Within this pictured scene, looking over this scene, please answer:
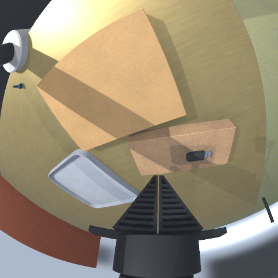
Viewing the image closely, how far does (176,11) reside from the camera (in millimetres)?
111

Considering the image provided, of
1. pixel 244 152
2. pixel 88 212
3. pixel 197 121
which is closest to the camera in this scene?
pixel 197 121

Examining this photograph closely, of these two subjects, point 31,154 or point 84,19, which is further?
point 31,154

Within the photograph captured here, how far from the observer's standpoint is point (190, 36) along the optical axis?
5.17 inches

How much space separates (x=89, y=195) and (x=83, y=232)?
98.3cm

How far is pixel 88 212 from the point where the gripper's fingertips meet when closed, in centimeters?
61.6

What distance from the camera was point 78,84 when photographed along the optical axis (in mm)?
169

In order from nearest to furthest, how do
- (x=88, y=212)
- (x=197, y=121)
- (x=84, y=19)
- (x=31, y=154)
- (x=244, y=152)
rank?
1. (x=84, y=19)
2. (x=197, y=121)
3. (x=244, y=152)
4. (x=31, y=154)
5. (x=88, y=212)

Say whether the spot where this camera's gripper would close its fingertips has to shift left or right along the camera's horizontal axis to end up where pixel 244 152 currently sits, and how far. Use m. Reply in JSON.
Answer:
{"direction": "right", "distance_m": 0.225}

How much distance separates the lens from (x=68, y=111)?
198mm

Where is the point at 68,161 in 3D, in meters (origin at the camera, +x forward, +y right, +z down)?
(0.316, -0.190, 0.058)

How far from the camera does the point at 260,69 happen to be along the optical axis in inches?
21.45

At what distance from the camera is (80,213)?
0.622 meters

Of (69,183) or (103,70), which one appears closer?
(103,70)

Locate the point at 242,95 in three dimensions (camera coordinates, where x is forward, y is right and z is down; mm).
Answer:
(166, 174, -76)

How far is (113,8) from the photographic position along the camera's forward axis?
0.116 meters

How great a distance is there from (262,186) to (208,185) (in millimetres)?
2255

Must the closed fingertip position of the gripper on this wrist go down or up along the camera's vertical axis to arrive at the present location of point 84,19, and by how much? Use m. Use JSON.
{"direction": "up", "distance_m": 0.215}

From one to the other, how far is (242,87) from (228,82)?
3.1 cm

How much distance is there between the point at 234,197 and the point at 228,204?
7.1 centimetres

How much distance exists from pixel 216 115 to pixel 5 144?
2.245 feet

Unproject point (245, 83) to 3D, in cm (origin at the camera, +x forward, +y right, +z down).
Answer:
(15.3, 17.2, -9.3)

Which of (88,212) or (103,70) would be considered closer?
(103,70)

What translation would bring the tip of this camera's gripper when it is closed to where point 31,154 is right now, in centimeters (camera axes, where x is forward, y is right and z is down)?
(20.3, -37.7, 0.8)

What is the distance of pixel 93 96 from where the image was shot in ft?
0.589

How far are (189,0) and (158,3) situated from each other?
0.136 feet

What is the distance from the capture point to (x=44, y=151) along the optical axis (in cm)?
31.2
